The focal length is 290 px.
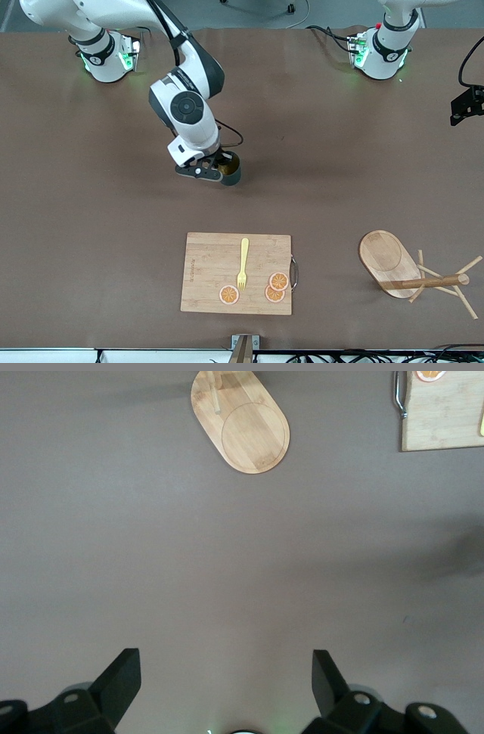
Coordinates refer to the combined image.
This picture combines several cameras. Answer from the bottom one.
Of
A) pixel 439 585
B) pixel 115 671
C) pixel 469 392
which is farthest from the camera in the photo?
pixel 439 585

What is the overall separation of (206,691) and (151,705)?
136 mm

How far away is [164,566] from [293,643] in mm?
326

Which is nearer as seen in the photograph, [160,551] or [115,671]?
[115,671]

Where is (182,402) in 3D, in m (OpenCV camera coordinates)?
(-0.118, -0.290, 0.550)

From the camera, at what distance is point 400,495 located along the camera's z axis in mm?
581

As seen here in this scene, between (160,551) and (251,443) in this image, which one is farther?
(160,551)

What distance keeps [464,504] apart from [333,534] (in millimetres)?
269

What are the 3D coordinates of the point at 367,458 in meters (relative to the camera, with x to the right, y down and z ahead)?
(0.239, -0.188, 0.568)

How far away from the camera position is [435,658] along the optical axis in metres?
0.653

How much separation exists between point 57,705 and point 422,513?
660mm

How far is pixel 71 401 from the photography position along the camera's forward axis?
0.551 m

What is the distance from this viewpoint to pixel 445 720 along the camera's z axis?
0.092 m

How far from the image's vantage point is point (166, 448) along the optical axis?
56.7cm

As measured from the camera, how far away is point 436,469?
57.0 centimetres

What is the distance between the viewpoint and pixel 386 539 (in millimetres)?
599

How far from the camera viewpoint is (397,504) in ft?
1.918

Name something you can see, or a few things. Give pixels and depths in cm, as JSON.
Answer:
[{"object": "board", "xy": [446, 416], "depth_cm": 53.6}]
